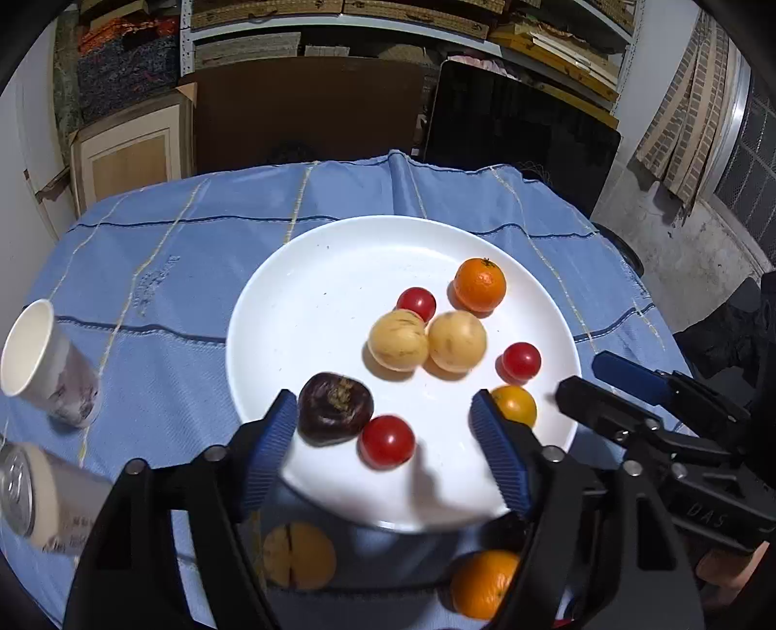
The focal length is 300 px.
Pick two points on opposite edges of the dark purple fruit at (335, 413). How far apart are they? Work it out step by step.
Actual size ≈ 4.1 cm
Edge pixels: (335, 373), (335, 444)
Size in the image = 444 - 373 = 71 px
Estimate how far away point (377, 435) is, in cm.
14.9
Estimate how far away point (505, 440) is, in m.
0.082
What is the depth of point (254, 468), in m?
0.071
